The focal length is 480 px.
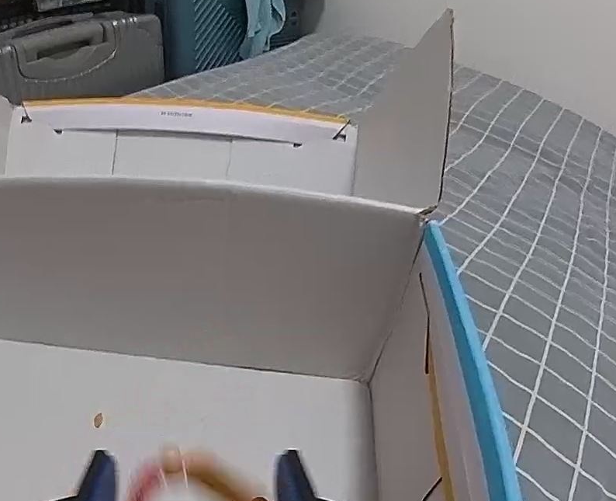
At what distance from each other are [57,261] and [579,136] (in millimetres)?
993

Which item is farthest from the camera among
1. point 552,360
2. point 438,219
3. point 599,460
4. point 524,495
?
point 438,219

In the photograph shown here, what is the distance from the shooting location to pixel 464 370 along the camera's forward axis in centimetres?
15.6

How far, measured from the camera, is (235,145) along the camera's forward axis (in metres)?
0.443

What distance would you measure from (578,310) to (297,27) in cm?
106.8

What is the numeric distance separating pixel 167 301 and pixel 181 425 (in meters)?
0.068

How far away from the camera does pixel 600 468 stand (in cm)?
26.4

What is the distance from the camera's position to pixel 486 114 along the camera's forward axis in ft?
2.870

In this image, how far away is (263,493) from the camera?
0.215 m

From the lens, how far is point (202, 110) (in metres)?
0.440

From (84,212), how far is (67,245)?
0.080ft

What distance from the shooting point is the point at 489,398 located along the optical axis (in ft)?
0.461

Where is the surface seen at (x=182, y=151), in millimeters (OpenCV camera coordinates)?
(-114, -96, 436)

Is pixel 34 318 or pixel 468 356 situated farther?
pixel 34 318

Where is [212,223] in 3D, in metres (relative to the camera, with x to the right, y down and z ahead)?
(-0.044, -0.013, 0.222)

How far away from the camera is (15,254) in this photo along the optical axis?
0.225m

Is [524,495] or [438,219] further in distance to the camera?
[438,219]
